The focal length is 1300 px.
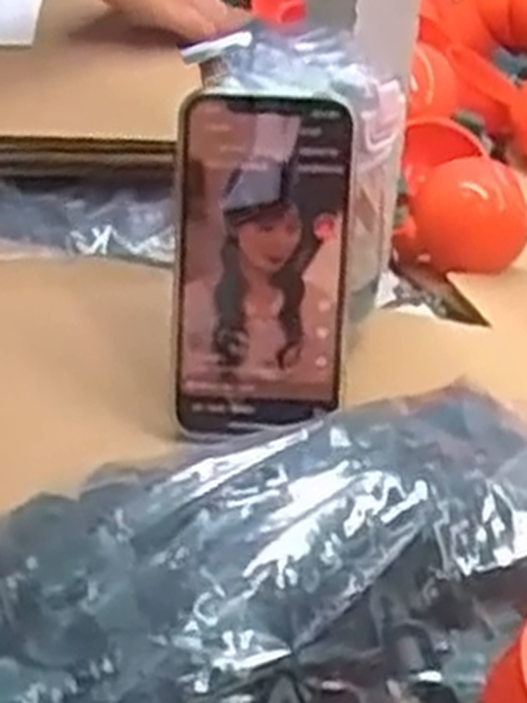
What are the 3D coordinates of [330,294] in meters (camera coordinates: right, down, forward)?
(0.028, -0.024, 0.545)

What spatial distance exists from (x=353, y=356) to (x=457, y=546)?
225 millimetres

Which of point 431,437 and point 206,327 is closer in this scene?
point 431,437

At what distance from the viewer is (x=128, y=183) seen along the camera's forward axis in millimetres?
746

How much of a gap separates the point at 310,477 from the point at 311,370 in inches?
4.75

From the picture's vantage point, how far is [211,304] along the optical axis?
0.55 metres

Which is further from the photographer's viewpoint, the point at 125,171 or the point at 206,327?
the point at 125,171

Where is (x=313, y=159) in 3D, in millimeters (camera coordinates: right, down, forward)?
(21, -79, 533)

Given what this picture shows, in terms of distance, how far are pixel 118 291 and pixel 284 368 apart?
0.426 ft

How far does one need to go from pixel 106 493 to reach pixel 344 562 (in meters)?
0.09

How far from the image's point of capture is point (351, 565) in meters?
0.41

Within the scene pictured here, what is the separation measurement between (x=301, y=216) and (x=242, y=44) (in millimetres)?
94

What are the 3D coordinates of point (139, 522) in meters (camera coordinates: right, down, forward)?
(-0.040, 0.055, 0.422)

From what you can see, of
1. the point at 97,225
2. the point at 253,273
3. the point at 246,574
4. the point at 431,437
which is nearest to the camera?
the point at 246,574

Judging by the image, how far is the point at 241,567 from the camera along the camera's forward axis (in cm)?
40.2

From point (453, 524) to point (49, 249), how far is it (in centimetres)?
32.4

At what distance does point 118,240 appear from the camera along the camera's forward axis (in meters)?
0.67

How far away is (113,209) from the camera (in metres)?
0.71

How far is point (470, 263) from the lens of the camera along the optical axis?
70.4 cm

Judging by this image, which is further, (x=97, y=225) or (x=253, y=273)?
(x=97, y=225)

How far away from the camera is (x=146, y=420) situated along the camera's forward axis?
24.73 inches

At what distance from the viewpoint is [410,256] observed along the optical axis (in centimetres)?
71.7

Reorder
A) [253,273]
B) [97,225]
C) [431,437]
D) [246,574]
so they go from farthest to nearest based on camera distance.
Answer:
1. [97,225]
2. [253,273]
3. [431,437]
4. [246,574]
